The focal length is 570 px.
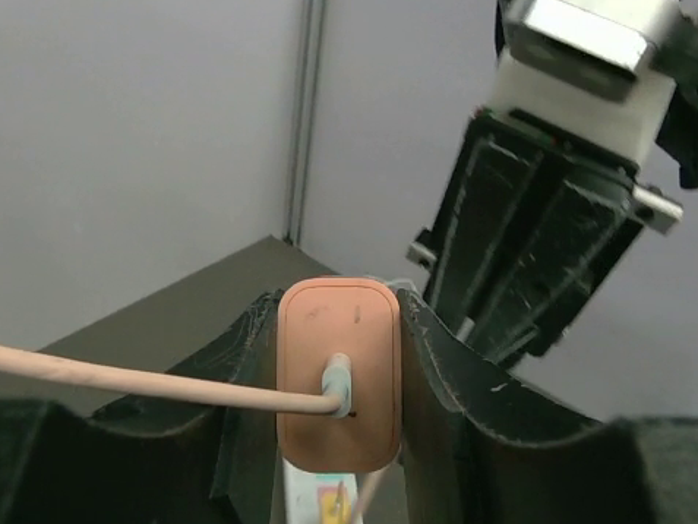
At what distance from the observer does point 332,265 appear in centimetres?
110.9

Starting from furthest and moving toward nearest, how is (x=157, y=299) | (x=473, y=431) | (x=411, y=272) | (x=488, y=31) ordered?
(x=411, y=272) > (x=157, y=299) > (x=488, y=31) > (x=473, y=431)

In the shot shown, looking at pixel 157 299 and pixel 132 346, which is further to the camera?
pixel 157 299

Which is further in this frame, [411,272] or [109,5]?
[411,272]

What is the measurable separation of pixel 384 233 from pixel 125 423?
0.938 metres

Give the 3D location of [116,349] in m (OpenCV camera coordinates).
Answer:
(-0.331, 0.123, 0.810)

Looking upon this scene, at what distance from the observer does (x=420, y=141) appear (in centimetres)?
88.6

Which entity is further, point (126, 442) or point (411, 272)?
point (411, 272)

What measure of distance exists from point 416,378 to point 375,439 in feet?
0.077

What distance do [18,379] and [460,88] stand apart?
72.2 centimetres

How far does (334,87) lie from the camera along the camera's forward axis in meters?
0.944

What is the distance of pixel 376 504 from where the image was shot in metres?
0.672

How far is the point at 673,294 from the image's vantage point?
746 mm

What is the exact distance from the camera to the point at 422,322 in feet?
0.387

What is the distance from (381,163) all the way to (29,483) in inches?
36.72

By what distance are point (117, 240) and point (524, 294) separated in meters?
0.728

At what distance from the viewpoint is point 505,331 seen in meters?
0.212

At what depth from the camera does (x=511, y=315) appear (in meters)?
0.211

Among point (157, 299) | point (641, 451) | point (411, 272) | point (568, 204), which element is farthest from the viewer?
point (411, 272)

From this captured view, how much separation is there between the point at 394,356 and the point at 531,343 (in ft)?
0.473

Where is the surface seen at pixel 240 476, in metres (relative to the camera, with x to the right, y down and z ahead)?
(-0.016, 0.032, 0.085)

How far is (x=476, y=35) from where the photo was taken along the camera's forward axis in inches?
30.34

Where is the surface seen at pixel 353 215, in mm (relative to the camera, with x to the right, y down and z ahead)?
(8, -84, 1028)
